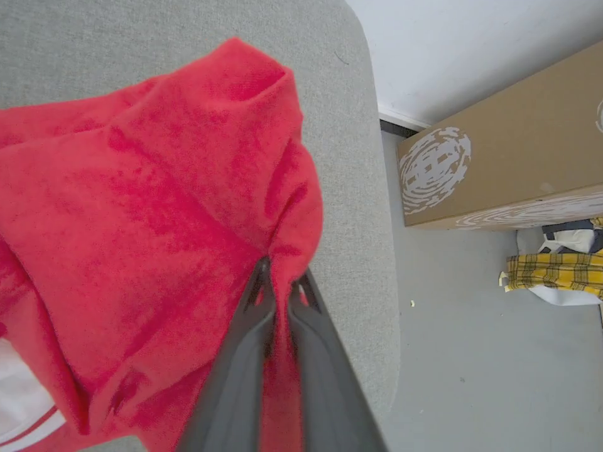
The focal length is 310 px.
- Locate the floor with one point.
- (446, 376)
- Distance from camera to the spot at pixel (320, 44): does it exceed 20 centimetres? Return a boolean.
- true
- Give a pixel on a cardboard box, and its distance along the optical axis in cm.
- (541, 145), 60.8 centimetres
